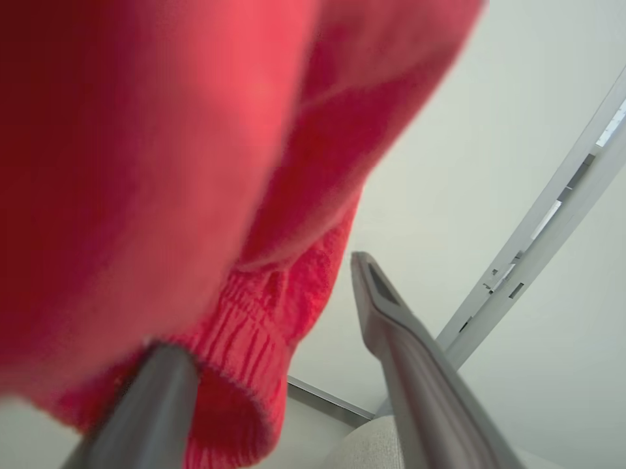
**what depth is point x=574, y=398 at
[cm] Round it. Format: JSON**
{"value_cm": 68}

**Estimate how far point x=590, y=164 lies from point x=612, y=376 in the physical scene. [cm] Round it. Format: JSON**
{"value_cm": 43}

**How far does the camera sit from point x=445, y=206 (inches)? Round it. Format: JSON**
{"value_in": 23}

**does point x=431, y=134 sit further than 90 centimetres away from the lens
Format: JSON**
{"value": false}

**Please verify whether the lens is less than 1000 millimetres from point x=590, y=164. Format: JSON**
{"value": true}

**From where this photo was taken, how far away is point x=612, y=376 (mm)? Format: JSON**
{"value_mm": 656}

